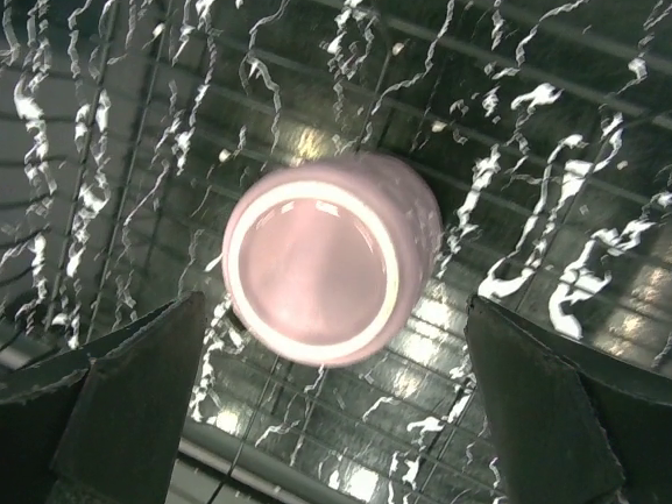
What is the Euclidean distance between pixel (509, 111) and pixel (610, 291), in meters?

0.115m

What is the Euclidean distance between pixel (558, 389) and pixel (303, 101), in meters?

0.230m

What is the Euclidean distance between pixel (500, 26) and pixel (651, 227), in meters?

0.135m

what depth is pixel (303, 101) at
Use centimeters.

27.5cm

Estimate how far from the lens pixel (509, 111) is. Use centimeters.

24.7cm

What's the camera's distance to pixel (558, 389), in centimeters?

8.7cm

